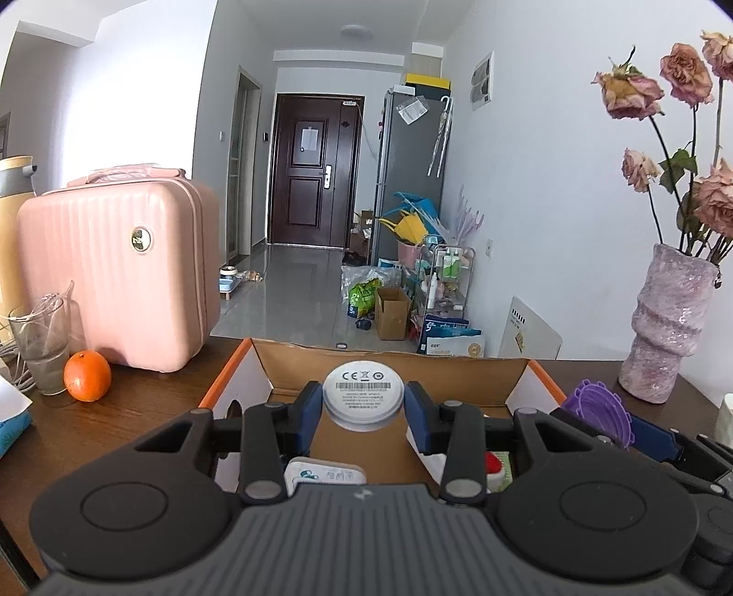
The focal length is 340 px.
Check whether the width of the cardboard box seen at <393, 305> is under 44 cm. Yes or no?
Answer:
Yes.
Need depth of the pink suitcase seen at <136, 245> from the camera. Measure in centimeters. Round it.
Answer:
30 cm.
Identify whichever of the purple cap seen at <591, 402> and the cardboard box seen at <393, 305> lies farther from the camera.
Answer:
The cardboard box.
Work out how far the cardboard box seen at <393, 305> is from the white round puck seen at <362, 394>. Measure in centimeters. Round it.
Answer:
202 cm.
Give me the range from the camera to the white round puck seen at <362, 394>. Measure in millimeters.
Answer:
142 mm.
